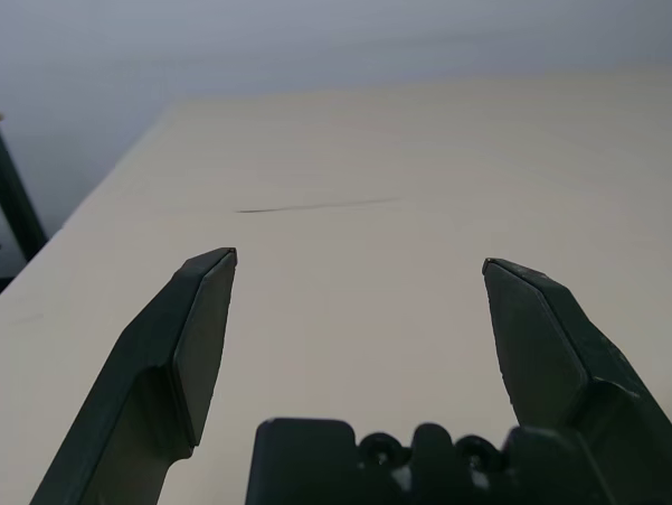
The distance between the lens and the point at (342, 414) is 0.239 m.
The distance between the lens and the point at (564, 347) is 0.084 m.
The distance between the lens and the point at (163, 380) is 0.077 m.
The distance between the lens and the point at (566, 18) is 1.017 m.
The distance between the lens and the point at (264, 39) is 1.097 m.
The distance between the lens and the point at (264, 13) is 1.062 m.
